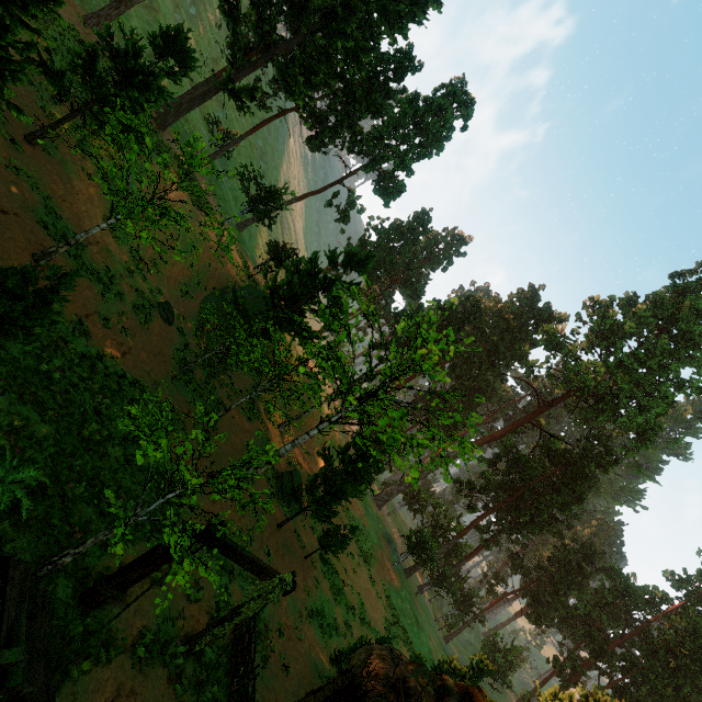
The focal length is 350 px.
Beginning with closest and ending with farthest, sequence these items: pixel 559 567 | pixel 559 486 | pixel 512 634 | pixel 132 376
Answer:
1. pixel 132 376
2. pixel 559 486
3. pixel 559 567
4. pixel 512 634

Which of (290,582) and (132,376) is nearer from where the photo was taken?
(290,582)

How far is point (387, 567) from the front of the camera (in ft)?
117

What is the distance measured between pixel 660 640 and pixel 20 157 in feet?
225

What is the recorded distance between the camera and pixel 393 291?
59.6m

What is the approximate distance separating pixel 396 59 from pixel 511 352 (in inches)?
1493

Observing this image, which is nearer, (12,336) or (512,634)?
(12,336)

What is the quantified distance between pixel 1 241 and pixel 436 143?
38.7 meters

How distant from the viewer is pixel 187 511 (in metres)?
13.4

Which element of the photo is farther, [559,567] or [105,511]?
[559,567]

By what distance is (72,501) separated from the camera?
905cm

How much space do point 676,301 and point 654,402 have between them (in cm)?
1458

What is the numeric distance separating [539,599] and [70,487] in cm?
5794

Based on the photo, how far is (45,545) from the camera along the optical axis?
7.90 meters

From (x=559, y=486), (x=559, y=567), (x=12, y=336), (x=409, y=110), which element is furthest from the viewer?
(x=559, y=567)

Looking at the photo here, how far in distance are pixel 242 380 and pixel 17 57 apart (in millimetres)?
21639

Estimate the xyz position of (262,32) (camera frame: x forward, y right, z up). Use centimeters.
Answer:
(2842, -715, 2580)

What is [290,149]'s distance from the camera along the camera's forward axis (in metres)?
79.4

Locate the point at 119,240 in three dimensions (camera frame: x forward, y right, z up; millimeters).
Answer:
(20984, -13869, 6590)

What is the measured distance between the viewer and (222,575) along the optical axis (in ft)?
44.4

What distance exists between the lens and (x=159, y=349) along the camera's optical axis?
19.0 metres

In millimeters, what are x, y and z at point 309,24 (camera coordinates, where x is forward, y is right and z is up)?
(26938, -3157, 25043)

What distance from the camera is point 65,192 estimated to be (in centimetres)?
1692
